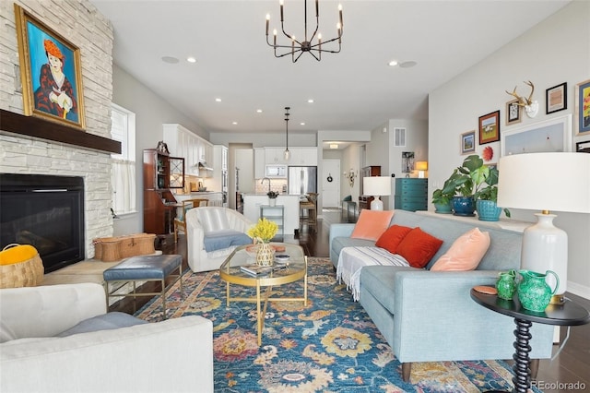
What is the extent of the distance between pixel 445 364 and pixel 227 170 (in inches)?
357

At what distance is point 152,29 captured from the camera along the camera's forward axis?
352cm

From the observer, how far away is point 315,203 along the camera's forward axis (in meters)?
8.45

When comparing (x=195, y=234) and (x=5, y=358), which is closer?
(x=5, y=358)

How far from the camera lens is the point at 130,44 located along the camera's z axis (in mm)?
3879

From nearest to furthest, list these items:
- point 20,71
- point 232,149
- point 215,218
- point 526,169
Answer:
point 526,169 < point 20,71 < point 215,218 < point 232,149

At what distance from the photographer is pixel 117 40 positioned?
3768mm

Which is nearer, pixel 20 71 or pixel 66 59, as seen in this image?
pixel 20 71

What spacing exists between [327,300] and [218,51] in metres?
3.61

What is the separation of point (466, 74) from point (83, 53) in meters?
5.45

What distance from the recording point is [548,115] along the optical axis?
3385mm

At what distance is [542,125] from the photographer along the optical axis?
135 inches

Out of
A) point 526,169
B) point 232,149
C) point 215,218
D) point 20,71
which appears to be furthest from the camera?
point 232,149

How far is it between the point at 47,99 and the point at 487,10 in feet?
14.8

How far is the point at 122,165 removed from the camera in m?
4.77

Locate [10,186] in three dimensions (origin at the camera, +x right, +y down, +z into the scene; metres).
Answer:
(-2.24, -0.08, 2.25)

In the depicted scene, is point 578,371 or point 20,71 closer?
point 578,371

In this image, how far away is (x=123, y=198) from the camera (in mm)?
4777

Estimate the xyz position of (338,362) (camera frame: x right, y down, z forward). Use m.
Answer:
(0.28, 1.06, 1.83)

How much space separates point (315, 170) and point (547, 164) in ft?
27.6

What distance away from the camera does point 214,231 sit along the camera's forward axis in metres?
4.09

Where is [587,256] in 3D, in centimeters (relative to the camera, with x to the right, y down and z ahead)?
(301, 61, 294)

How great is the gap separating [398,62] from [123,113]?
4.58m
